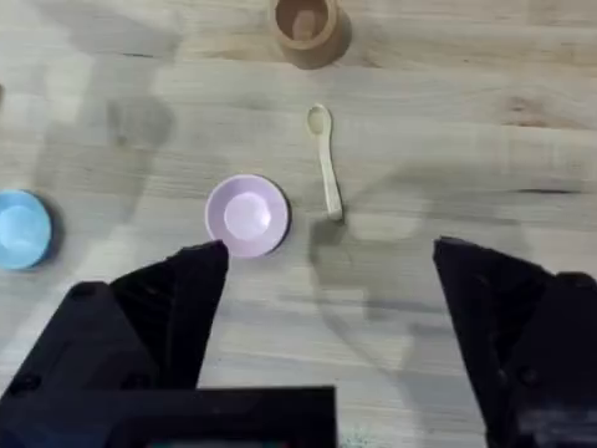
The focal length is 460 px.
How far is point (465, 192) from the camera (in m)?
0.423
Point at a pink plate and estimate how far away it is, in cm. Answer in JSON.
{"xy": [245, 205], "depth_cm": 43.4}
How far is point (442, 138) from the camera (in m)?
0.422
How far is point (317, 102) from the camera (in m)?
0.430
